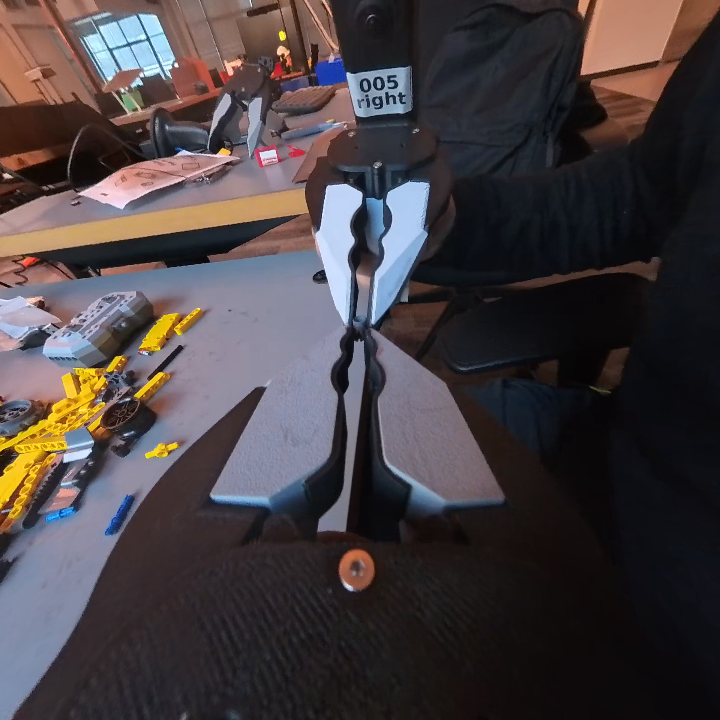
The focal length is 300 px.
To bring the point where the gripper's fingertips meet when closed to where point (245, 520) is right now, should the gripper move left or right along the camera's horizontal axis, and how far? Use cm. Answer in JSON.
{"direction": "left", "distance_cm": 2.3}

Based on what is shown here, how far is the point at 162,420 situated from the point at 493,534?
10.73 inches

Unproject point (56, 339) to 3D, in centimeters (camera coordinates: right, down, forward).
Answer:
(-31.1, -2.1, 30.9)

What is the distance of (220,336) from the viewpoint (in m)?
0.322

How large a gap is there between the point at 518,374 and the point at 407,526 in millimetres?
994

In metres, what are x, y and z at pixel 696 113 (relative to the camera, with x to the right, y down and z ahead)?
(0.208, -0.153, 0.187)

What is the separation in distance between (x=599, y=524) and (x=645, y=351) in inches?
4.04

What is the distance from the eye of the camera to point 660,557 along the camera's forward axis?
0.422ft

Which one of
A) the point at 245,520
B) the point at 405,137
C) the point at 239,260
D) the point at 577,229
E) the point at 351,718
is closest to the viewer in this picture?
the point at 351,718

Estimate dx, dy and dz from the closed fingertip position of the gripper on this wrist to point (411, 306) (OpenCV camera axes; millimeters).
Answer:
(236, -228, 1220)

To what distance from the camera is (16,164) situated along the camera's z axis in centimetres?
57.9

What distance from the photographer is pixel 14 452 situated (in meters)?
0.250

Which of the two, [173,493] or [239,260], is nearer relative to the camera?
[173,493]

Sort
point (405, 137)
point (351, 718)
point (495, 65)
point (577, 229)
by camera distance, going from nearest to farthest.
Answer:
point (351, 718)
point (405, 137)
point (577, 229)
point (495, 65)

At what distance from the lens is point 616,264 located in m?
0.312

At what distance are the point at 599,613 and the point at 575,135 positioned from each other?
98.3 centimetres

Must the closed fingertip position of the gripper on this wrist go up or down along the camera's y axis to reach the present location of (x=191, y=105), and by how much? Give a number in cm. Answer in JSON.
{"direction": "up", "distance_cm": 228.5}

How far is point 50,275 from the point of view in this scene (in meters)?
2.030

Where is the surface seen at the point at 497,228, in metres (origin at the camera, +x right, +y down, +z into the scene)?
(0.131, -0.125, 0.287)

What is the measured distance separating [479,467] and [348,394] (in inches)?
6.67

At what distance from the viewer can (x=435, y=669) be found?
4.0 centimetres

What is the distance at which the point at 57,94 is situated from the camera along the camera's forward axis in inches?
167.27

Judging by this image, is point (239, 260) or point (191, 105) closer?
point (239, 260)

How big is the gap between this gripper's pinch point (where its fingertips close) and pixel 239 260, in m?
0.369

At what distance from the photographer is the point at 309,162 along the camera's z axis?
0.419 m

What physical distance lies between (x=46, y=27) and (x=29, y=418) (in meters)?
7.970

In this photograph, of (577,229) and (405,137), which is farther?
(577,229)
